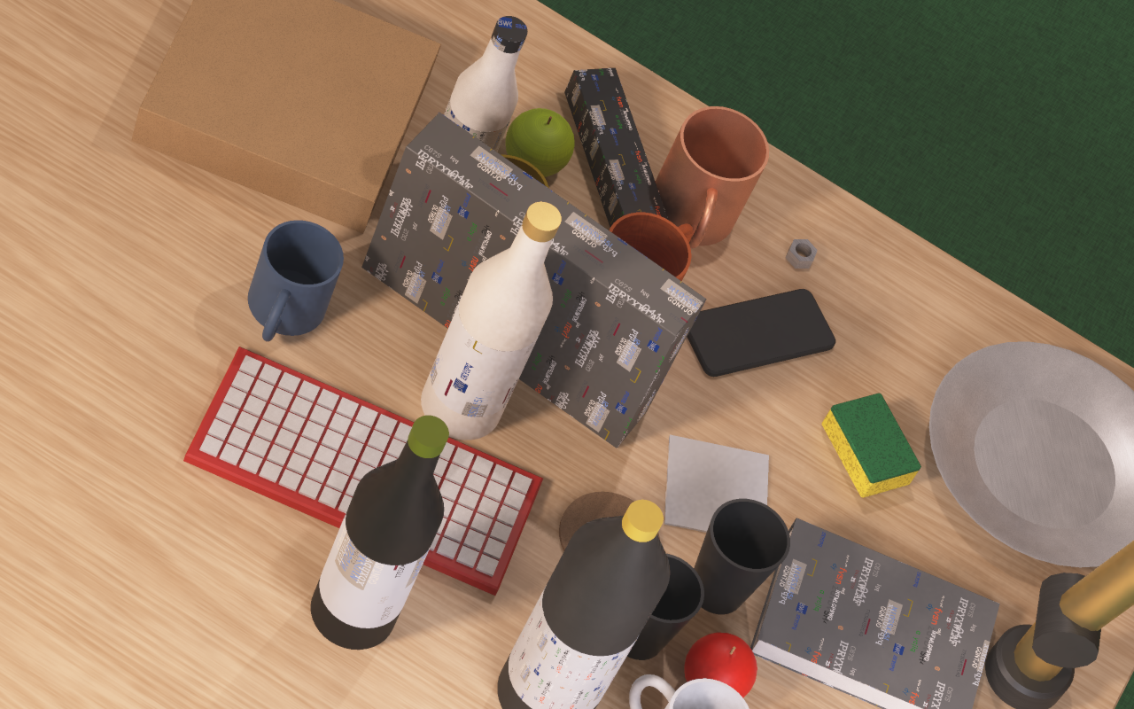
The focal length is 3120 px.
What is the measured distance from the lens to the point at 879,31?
4.131 metres

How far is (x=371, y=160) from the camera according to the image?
2.935m

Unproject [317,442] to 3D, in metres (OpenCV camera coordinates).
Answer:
(-0.223, 0.079, 2.794)

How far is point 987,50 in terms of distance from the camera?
13.661 ft

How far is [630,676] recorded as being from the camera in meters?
2.763

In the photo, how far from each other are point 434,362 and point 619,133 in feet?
1.188

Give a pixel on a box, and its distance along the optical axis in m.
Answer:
[612,144], 3.043 m

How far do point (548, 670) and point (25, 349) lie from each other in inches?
22.21

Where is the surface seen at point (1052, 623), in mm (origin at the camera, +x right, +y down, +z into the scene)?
(429, 237, 2754)

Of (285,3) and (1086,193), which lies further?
(1086,193)

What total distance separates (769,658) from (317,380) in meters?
0.479

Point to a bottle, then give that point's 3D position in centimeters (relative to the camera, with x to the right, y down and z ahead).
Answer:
[493,331], at (-6.3, -2.0, 271.2)

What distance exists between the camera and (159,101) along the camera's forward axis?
9.538 ft

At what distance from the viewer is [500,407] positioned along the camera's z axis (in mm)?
2826

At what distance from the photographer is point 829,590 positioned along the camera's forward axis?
9.305 ft

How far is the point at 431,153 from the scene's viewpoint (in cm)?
278.0

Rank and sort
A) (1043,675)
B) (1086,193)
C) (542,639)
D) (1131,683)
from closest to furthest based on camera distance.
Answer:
(542,639) → (1043,675) → (1131,683) → (1086,193)

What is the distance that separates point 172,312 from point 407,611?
36.0cm

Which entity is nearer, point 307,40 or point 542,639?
point 542,639
